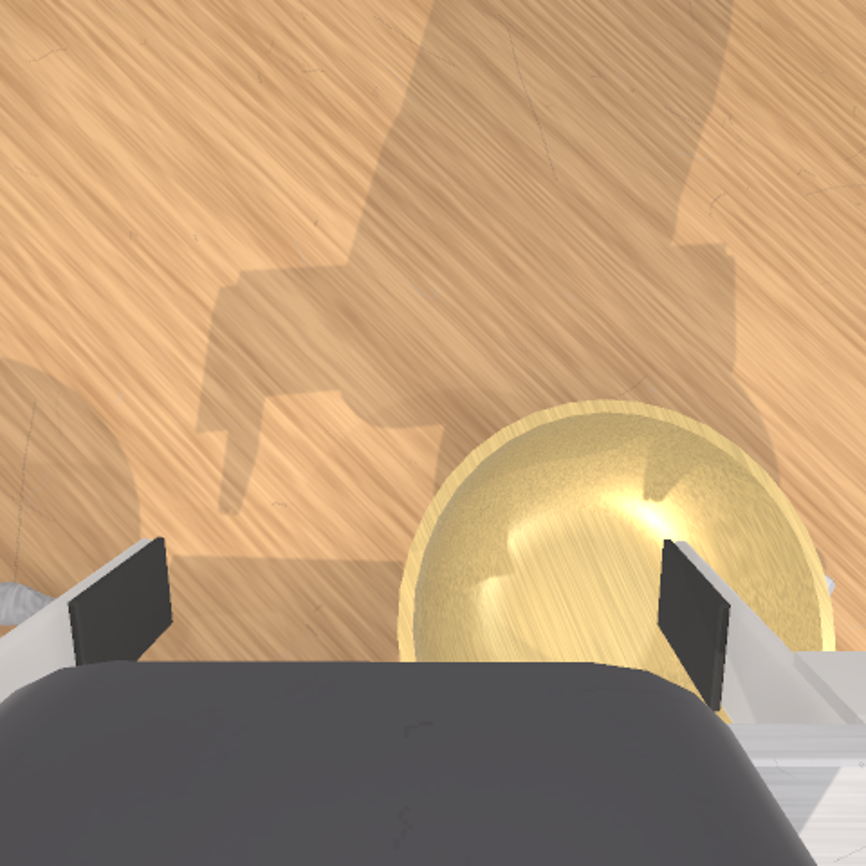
Input: From the wrist camera, does the bowl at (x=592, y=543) show up left or right of the gripper? Use a full sentence.
Output: Relative to the end effector, the bowl falls on the right.
Input: What move in the plane normal to the approach direction makes the tool tip face the spot at (x=682, y=462) head-on? (Unit: mm) Use a full sentence.
Output: Aiming the tool tip at the spot at (x=682, y=462) without moving forward requires 63 mm to the right and 17 mm up.
Input: I'm aiming for the spot at (x=11, y=565): left or right from here? Use a full sentence.
Output: To bring the tool in line with the spot at (x=11, y=565), nudge it left.
